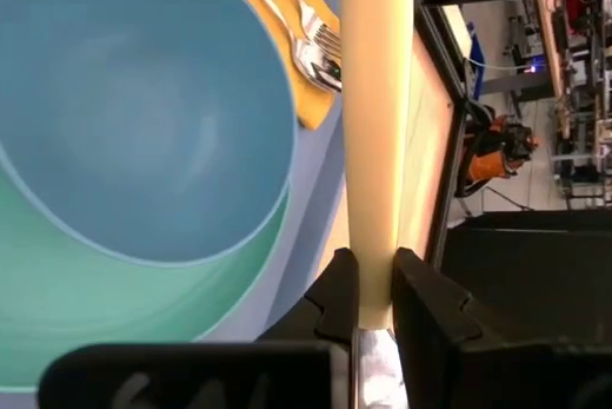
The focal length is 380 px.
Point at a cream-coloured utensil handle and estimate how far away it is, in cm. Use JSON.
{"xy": [374, 4], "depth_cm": 7.2}
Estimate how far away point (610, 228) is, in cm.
237.1
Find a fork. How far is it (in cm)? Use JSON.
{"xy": [317, 31], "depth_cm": 36.6}
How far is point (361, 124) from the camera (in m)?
0.085
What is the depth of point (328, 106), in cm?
37.4
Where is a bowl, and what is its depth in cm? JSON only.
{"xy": [132, 85], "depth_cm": 22.0}
